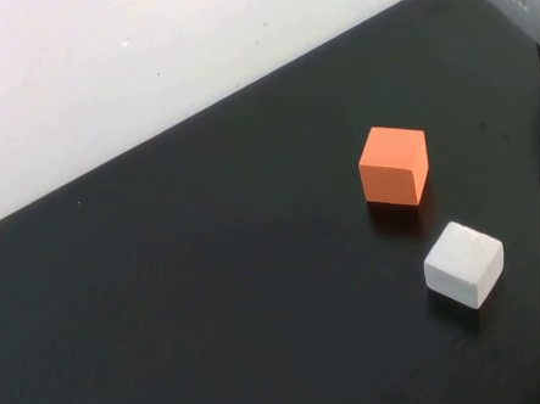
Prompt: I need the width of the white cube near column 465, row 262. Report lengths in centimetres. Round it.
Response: I'd put it at 4 centimetres.

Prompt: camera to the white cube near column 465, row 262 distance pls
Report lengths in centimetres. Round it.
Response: About 42 centimetres from the camera.

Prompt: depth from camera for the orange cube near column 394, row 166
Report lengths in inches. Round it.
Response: Looks like 18 inches.

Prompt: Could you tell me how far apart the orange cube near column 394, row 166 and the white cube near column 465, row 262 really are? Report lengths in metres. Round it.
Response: Straight line: 0.08 metres.

